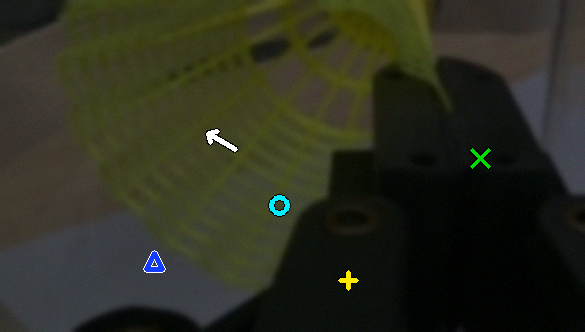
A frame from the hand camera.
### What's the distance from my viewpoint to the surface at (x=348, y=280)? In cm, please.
6.7cm

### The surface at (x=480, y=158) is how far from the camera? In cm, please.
8.4cm

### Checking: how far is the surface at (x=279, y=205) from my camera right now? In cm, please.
16.6cm

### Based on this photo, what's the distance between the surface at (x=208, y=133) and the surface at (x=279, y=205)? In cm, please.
2.4cm

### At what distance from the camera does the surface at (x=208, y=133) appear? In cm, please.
16.5cm

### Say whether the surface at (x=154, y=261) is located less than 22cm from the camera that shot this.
no

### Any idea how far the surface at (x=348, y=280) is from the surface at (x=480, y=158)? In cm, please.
2.8cm

